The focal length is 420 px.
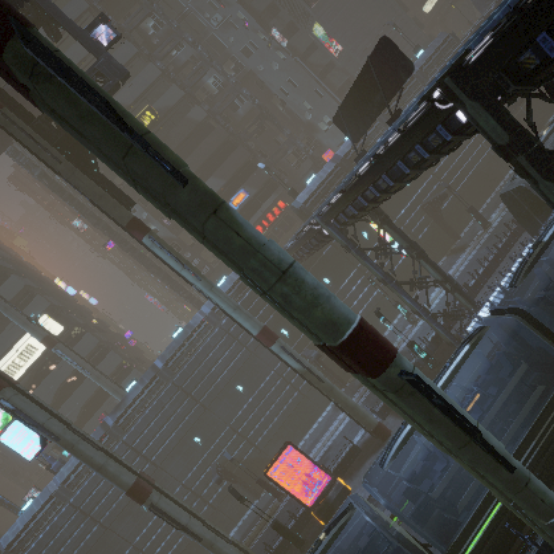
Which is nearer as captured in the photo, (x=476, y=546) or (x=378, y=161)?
(x=476, y=546)

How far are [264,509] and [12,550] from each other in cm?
1957

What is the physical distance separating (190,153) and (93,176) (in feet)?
80.7

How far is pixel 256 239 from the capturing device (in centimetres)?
848

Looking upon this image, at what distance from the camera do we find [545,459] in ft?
43.7

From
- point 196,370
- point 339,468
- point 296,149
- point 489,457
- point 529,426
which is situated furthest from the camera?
point 296,149

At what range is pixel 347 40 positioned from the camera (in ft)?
177

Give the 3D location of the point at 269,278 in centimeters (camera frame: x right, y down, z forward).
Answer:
(-12, 9, 844)

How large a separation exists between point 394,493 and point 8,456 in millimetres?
67735

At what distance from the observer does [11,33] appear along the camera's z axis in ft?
26.8

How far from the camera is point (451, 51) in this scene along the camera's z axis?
1758 inches

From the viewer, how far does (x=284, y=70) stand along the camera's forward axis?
5378 centimetres

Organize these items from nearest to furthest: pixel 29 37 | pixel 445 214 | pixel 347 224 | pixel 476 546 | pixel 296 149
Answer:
pixel 29 37 < pixel 476 546 < pixel 347 224 < pixel 445 214 < pixel 296 149

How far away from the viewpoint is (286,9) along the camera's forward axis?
5612 centimetres

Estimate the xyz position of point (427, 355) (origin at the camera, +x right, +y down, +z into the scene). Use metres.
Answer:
(9.47, 5.01, 25.56)

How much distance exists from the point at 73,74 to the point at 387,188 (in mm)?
13156

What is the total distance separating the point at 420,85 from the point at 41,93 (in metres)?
41.4

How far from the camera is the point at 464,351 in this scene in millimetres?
14474

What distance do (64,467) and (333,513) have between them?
74.9 feet

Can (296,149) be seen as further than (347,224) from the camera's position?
Yes

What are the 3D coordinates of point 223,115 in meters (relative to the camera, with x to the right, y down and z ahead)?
(-5.91, -18.01, 51.95)

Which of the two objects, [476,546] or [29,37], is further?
[476,546]

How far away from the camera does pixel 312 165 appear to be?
167 ft
